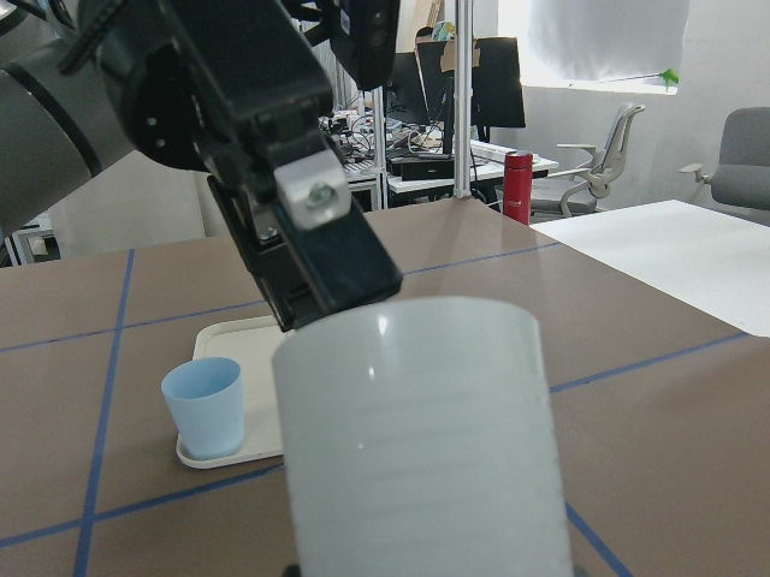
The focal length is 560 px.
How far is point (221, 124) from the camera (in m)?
0.197
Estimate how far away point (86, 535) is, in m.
0.487
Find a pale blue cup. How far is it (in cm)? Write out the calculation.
Location: (214, 423)
Opposite edges: (197, 359), (216, 457)
Size in the image = √((216 - 197)² + (457 - 359)²) = 100 px
True size ≈ 10.1 cm
Depth = focal length × true size / size in the image = 560 × 10.1 / 100 = 56.6 cm
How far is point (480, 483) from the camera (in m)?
0.128
